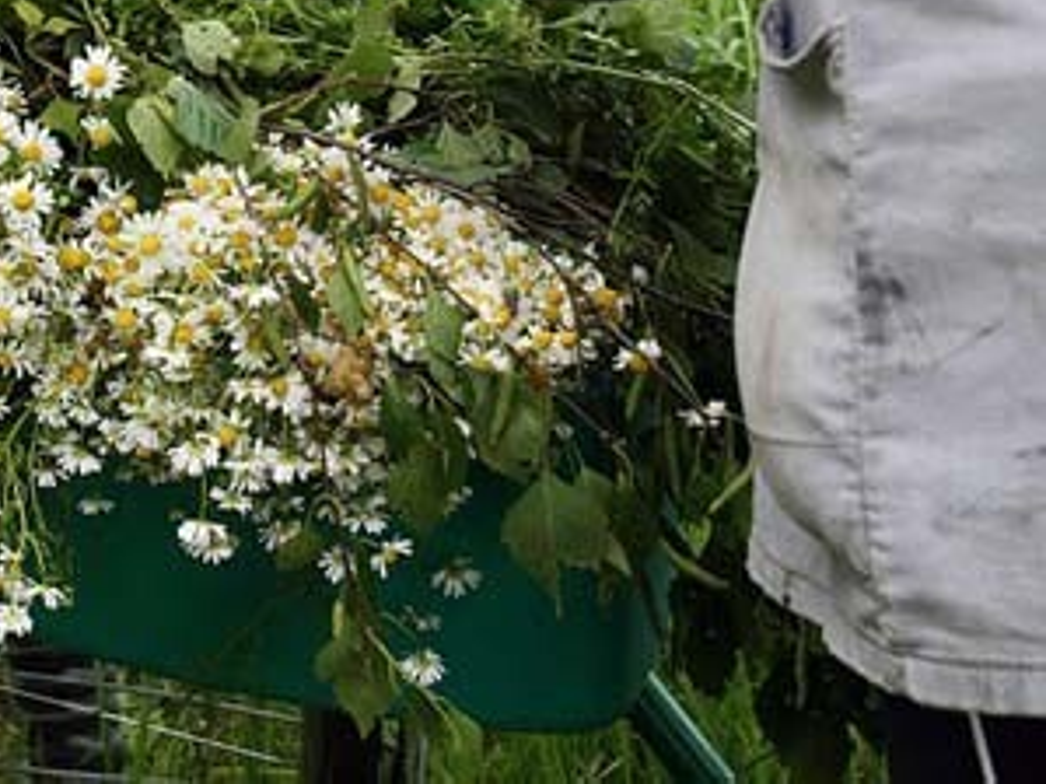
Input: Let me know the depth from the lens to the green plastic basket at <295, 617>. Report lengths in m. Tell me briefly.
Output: 2.17 m.
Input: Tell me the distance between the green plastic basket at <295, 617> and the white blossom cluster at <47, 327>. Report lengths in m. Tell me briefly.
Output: About 0.20 m apart.
